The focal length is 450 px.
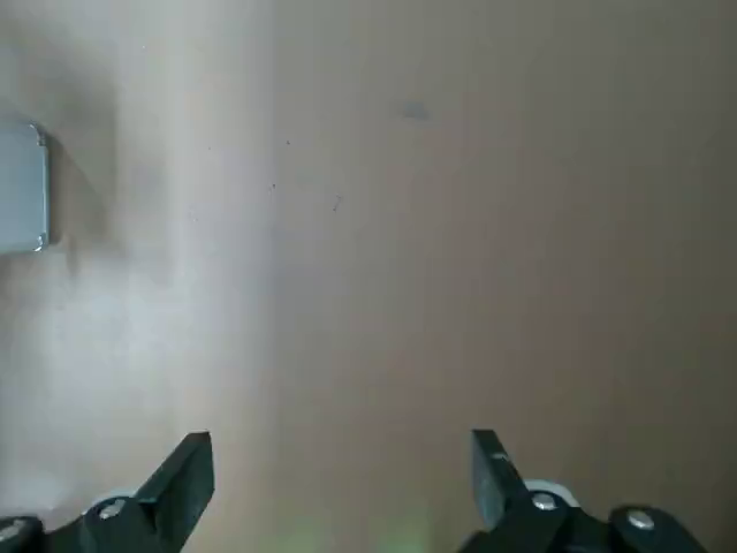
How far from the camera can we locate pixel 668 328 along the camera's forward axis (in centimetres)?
58.1

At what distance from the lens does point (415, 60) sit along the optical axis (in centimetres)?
53.9

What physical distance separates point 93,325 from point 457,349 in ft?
1.669

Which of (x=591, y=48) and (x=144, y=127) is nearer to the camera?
(x=591, y=48)

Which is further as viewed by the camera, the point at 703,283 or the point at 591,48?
the point at 703,283

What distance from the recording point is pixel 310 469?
645 mm

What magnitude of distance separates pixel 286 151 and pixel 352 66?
133mm

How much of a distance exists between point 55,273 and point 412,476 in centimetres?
57.7

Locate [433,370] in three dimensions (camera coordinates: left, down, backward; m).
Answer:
(-0.087, 0.125, -0.609)

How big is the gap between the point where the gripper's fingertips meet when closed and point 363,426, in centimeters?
49.8

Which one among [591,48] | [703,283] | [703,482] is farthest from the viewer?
[703,482]

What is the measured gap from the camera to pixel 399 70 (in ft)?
1.778

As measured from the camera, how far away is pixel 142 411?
2.111 feet

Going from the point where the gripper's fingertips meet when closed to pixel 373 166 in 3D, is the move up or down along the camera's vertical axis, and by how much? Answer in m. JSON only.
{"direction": "up", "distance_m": 0.196}

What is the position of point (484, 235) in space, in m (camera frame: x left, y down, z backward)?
(-0.147, -0.055, -0.573)

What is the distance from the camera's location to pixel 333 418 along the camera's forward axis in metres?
0.629

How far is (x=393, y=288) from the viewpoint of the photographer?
23.27 inches

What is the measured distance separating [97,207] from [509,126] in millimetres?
548

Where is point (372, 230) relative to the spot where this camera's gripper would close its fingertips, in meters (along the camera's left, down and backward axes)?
(-0.012, -0.116, -0.424)

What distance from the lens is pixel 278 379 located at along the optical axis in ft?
2.043

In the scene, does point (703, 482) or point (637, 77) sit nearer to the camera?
point (637, 77)

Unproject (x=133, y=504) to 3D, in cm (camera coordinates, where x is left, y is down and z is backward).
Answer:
(5.4, 5.2, -10.2)

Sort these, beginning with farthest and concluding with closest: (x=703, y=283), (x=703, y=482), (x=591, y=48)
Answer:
(x=703, y=482) > (x=703, y=283) > (x=591, y=48)

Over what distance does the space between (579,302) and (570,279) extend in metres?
0.034

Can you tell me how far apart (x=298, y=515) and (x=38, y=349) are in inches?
17.63

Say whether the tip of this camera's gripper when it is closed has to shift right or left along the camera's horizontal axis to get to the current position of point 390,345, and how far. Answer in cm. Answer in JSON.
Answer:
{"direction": "right", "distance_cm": 3.7}

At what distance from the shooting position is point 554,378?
60.1cm
